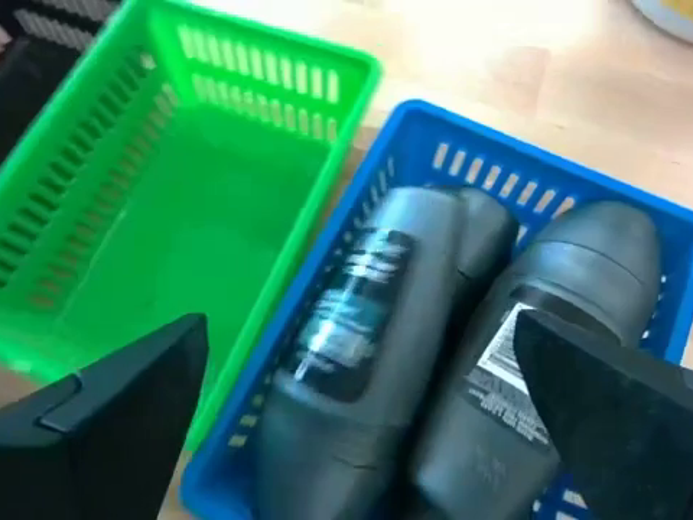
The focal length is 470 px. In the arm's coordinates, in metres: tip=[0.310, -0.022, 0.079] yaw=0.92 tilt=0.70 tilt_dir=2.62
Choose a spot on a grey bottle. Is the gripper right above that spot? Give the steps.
Grey bottle: at (585, 273)
Spot straight below the gripper: (376, 353)
Error right in the image ≈ 0.061 m
Error up in the image ≈ 0.022 m
Image right, in the arm's axes = (cos(yaw), sin(yaw)) = (cos(0.92), sin(0.92)) = (0.606, 0.796)
Image up, in the arm's axes = (-sin(yaw), cos(yaw)) = (-0.796, 0.606)
Move = error right * image right + error up * image up = 0.061 * (0.606, 0.796) + 0.022 * (-0.796, 0.606) = (0.019, 0.062) m
Target = tip + move = (0.310, -0.022) + (0.019, 0.062) = (0.329, 0.040) m
Length of the move = sqrt(0.019^2 + 0.062^2) = 0.065 m
Lined up (within 0.02 m)? 0.065 >= 0.02, so no
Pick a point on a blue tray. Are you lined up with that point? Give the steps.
Blue tray: at (435, 149)
Spot straight below the gripper: (376, 353)
Error right in the image ≈ 0.024 m
Error up in the image ≈ 0.080 m
Image right, in the arm's axes = (cos(yaw), sin(yaw)) = (cos(0.92), sin(0.92)) = (0.606, 0.796)
Image up, in the arm's axes = (-sin(yaw), cos(yaw)) = (-0.796, 0.606)
Move = error right * image right + error up * image up = 0.024 * (0.606, 0.796) + 0.080 * (-0.796, 0.606) = (-0.049, 0.068) m
Target = tip + move = (0.310, -0.022) + (-0.049, 0.068) = (0.261, 0.046) m
Length of the move = sqrt((-0.049)^2 + 0.068^2) = 0.084 m
Lined up (within 0.02 m)? 0.084 >= 0.02, so no
